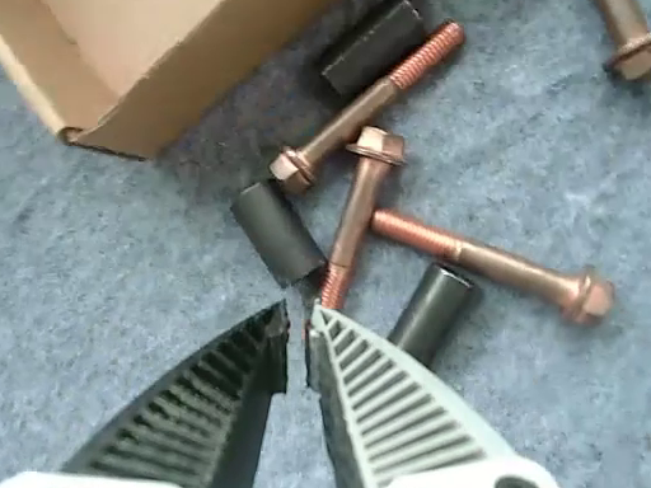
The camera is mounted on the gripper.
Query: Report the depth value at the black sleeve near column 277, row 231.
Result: The camera is 7.3 inches from the black sleeve near column 277, row 231.
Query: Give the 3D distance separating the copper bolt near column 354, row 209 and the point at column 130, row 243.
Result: About 3.4 inches, straight-line.
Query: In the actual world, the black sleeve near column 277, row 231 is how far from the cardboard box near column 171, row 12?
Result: Estimated: 3.6 inches.
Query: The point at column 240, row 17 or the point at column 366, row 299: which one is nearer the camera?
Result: The point at column 240, row 17 is the nearer one.
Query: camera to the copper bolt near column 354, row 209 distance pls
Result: It's 7.3 inches away.
